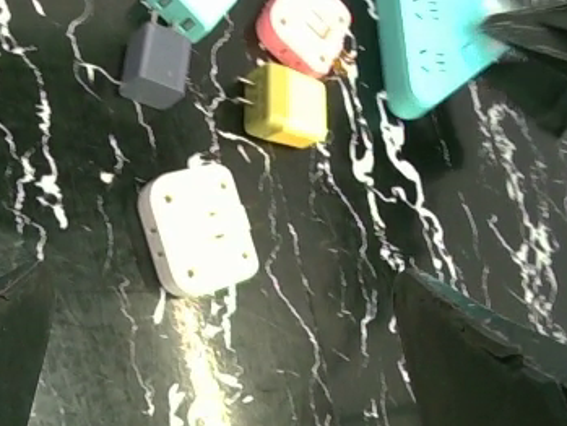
Which is nearest the camera out of pixel (359, 161) and pixel (238, 238)? Pixel (238, 238).
Report the depth value at the white adapter at (200, 231). About 330 mm.
Figure out whether pixel (77, 360) or pixel (525, 5) is nearer the camera. Pixel (77, 360).
depth of pixel (57, 309) About 292 mm.
Estimate the distance between the camera and pixel (315, 342). About 385 mm.
Say the depth of pixel (429, 301). About 127 mm.
Distance between pixel (429, 301) and the white adapter at (200, 231) please About 215 mm.
